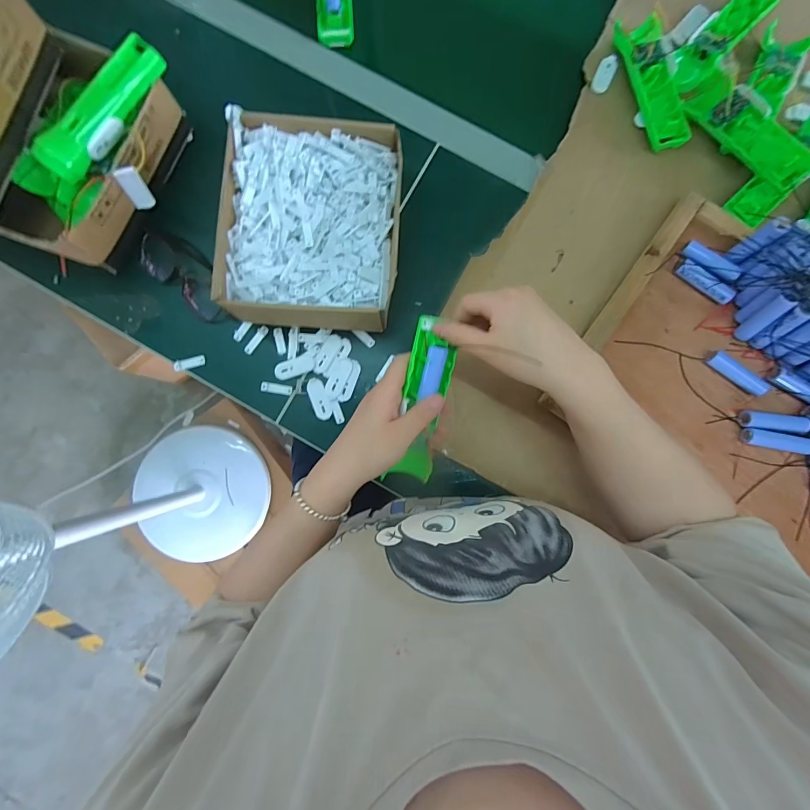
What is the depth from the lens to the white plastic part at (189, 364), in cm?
46.8
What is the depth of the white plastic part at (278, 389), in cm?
46.7
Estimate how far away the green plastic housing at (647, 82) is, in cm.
46.6
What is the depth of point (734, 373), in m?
0.424
